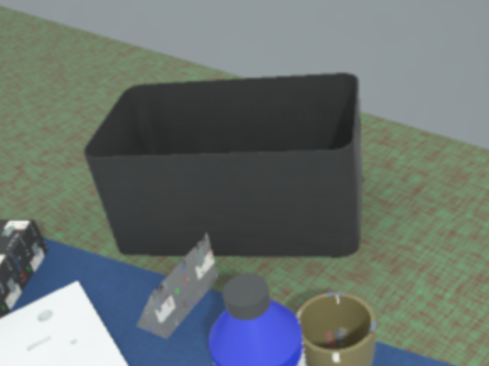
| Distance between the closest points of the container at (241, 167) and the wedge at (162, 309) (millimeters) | 19 |
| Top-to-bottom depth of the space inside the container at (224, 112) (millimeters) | 127 |
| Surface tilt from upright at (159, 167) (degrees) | 0 |
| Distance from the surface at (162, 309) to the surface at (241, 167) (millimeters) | 149 |
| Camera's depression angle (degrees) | 35 |
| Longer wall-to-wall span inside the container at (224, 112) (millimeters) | 265 |
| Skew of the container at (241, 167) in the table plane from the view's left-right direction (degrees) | 10 |
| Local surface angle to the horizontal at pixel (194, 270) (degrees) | 90 |
